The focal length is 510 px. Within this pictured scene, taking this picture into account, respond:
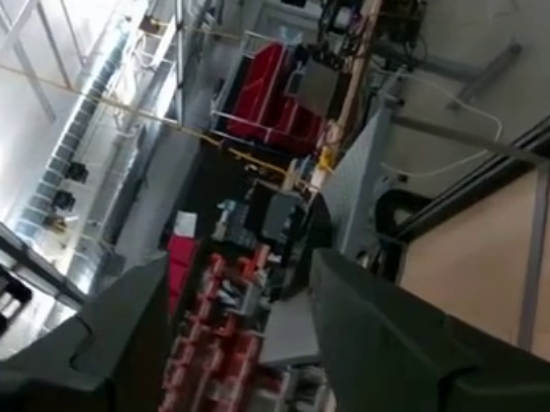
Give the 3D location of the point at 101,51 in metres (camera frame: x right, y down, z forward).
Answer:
(-1.502, -1.348, 4.217)

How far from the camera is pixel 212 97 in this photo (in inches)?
190.25

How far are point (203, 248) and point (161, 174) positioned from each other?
8.012ft

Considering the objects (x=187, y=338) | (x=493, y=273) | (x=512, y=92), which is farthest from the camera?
(x=512, y=92)

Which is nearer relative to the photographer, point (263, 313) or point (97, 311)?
point (97, 311)

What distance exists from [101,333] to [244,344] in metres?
2.373

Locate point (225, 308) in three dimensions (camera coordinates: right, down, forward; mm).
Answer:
(-235, 467, 2347)

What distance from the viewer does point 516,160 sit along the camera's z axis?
517 mm

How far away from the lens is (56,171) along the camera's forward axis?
3.957 metres

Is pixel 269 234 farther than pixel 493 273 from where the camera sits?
Yes

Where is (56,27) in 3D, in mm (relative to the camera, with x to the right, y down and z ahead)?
(-1644, -1347, 3584)

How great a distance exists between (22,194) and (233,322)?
91.24 inches

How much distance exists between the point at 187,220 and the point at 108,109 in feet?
4.100

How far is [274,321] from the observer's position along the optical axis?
678 millimetres

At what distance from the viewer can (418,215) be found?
2.413ft

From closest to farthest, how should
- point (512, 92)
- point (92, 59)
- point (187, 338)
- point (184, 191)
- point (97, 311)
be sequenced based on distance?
point (97, 311)
point (187, 338)
point (512, 92)
point (92, 59)
point (184, 191)

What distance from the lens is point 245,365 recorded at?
230.0 centimetres

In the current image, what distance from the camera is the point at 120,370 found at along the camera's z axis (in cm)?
6.0

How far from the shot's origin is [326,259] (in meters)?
0.103

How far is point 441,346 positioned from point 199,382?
2.430 metres

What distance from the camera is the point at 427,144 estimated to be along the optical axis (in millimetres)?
3583

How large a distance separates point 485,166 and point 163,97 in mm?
4477

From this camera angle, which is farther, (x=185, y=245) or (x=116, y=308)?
(x=185, y=245)
